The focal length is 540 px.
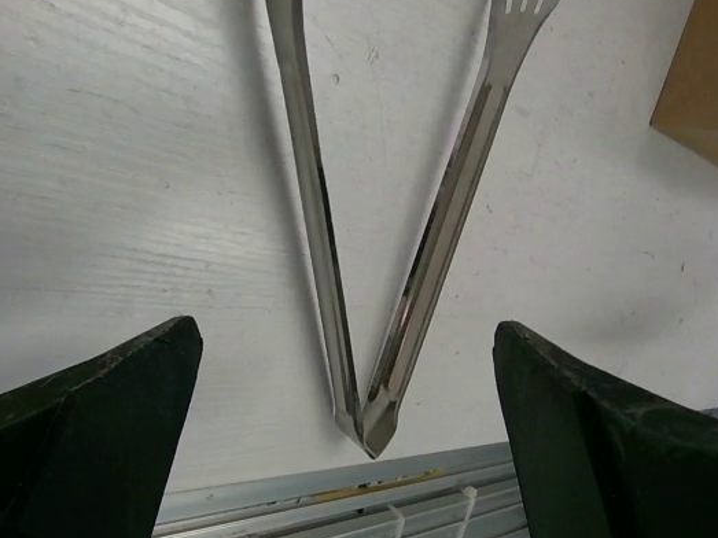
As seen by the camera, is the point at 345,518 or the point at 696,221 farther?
the point at 696,221

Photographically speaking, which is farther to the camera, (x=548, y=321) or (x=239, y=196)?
(x=548, y=321)

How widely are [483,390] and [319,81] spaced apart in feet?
0.744

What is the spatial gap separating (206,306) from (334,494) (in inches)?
6.03

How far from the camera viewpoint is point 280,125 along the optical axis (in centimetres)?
21.1

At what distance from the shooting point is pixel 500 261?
0.317 m

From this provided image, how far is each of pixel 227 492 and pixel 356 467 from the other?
7.9cm

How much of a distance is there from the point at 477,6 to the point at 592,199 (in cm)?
16.3

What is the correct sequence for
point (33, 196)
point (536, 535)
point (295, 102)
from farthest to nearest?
1. point (295, 102)
2. point (33, 196)
3. point (536, 535)

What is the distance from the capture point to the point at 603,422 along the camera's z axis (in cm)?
8.0

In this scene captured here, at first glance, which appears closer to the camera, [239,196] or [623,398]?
[623,398]

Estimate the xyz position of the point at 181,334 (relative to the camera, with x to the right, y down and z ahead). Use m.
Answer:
(-0.046, 0.017, 0.140)

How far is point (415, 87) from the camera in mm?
242

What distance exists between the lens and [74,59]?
16.5 cm

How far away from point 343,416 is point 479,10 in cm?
20.4

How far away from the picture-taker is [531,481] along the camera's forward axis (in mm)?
115

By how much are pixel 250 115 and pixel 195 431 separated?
0.445ft

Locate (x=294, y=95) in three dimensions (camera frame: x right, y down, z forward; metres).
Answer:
(-0.023, -0.062, 0.192)

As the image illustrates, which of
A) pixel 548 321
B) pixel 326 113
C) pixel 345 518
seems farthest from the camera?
pixel 548 321

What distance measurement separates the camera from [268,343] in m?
0.241

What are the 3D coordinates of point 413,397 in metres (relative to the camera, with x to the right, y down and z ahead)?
(0.032, 0.074, 0.312)

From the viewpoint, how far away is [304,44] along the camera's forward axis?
7.43 inches

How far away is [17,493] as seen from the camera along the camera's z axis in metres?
0.075
